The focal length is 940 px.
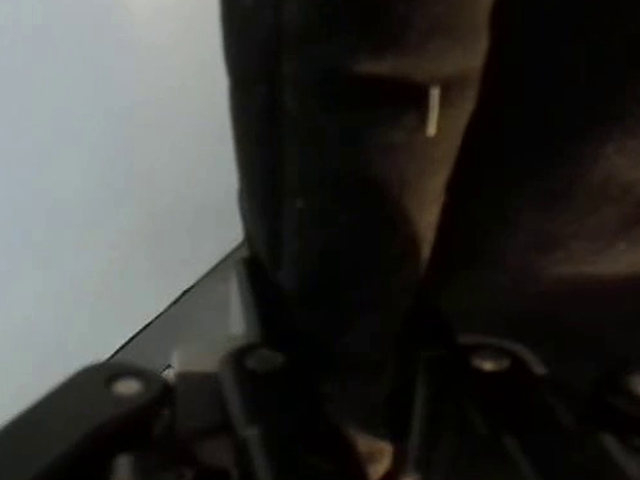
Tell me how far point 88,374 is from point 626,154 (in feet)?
0.294

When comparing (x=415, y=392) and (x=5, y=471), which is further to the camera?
(x=415, y=392)

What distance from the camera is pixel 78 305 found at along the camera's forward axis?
432 mm

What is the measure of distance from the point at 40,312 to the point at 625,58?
320 mm

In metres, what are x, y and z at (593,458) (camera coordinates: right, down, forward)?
(0.027, 0.022, 0.105)

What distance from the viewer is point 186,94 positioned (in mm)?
448

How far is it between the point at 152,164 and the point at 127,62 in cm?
5.4

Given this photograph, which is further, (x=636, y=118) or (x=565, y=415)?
(x=636, y=118)

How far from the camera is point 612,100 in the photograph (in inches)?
6.05

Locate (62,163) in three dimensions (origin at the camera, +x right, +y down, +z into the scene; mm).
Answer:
(-113, -34, 400)

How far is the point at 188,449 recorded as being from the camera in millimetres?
101

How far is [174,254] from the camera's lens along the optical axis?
47.5cm

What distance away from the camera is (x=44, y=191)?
39.7 centimetres

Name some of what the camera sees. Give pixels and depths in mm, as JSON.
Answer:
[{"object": "kitchen mitt", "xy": [609, 33], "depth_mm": 152}]

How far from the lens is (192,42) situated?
0.441m

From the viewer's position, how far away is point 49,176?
39.6cm

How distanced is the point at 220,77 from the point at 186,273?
4.07 inches

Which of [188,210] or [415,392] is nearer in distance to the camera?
[415,392]
